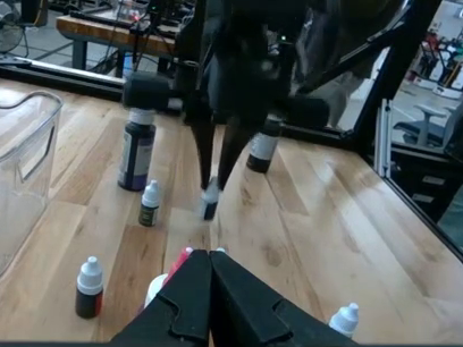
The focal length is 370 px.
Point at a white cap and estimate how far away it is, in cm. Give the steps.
Pixel: (90, 281)
Edges: (90, 256), (90, 294)
Size in pixels = 294 - 256 = 38 px
True size ≈ 2.6 cm
Depth = focal length × true size / size in pixels = 370 × 2.6 / 38 = 25.3 cm
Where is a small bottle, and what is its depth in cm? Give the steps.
Pixel: (140, 129)
Edges: (124, 148), (151, 152)
Size in pixels = √((151 - 124)² + (152 - 148)²) = 27 px
True size ≈ 3.0 cm
Depth = focal length × true size / size in pixels = 370 × 3.0 / 27 = 41.1 cm
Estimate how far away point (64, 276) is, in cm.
29.4
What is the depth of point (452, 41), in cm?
301.5
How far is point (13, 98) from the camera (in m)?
0.618
